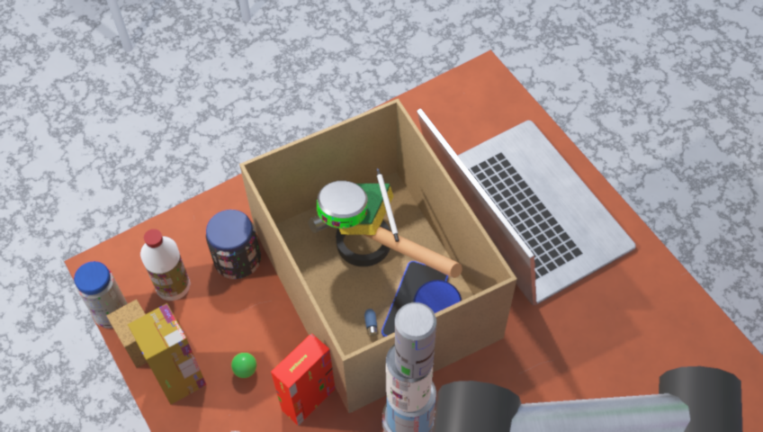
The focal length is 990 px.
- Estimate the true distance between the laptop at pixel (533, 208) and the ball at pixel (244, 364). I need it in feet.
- ~2.0 feet
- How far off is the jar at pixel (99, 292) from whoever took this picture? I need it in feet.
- ~5.3 feet
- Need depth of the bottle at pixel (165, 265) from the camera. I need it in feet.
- ~5.5 feet
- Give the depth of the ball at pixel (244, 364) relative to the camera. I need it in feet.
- ~5.4 feet
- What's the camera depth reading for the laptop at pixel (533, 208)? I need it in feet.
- ~6.0 feet
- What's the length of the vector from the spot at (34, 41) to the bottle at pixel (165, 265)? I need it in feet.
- ~5.6 feet
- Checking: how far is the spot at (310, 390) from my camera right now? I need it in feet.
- ~5.2 feet
